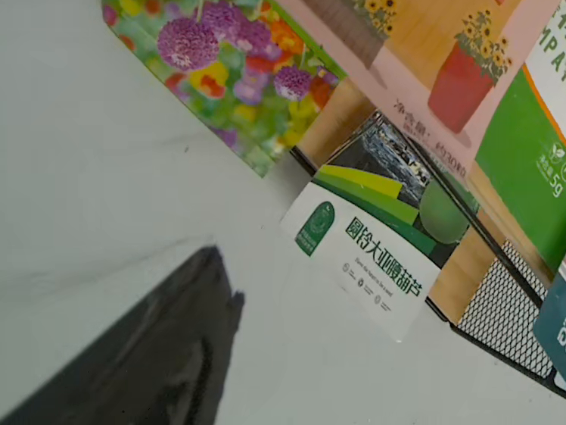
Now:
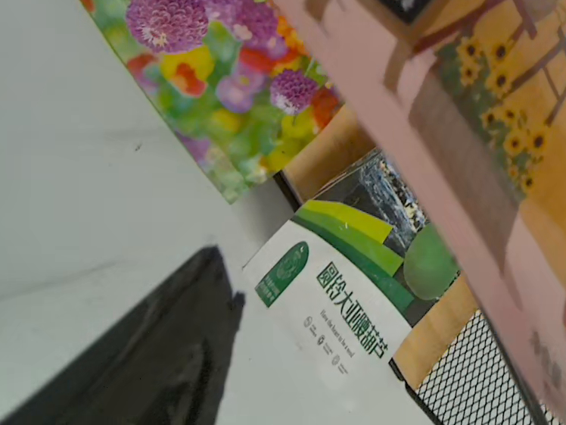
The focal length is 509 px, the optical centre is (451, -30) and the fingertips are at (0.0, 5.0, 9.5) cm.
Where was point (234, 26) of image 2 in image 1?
[238, 41]
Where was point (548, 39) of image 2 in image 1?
out of view
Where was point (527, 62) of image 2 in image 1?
out of view
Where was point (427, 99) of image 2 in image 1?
out of view
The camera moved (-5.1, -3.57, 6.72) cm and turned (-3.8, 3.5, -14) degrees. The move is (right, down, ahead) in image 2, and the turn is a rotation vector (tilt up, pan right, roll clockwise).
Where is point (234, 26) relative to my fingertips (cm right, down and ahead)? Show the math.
In image 1: (238, 41)
Lens distortion: small
Corrected for the turn = (238, 41) rotated by (3.8, -3.5, 14) degrees = (194, -50)
Disparity in y = -50 − 26 = -76 px
Pixels from centre = -50 − (-30) = -20 px
Depth = (focal length × move down − pixels from centre × move ahead) ÷ disparity = (509 × (-3.57) − (-20) × 6.72) ÷ (-76) = (-1817.13 − (-134.4)) ÷ (-76) = -1682.73 ÷ (-76) = 22.1 cm
Right of the camera = (x − centre x) × depth ÷ focal length = (234 − 451) × 22.1 ÷ 509 = -9.4 cm
Down from the camera = (y − centre y) × depth ÷ focal length = (26 − (-30)) × 22.1 ÷ 509 = 2.4 cm
Offset = (right, down, depth) − fingertips = (-9.4, 2.4, 22.1) − (0.0, 5.0, 9.5) = (-9.4, -2.6, 12.6) cm
Would the fingertips close on that exact spot? no
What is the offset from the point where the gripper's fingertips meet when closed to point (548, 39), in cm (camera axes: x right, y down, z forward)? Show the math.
In image 1: out of view, so can't triangulate
Depth ≈ 10.0 cm
Right of the camera ≈ 1.9 cm
Down from the camera ≈ 1.2 cm
Offset = (right, down, depth) − fingertips = (1.9, 1.2, 10.0) − (0.0, 5.0, 9.5) = (1.9, -3.8, 0.5) cm
Would the fingertips close on that exact spot? no
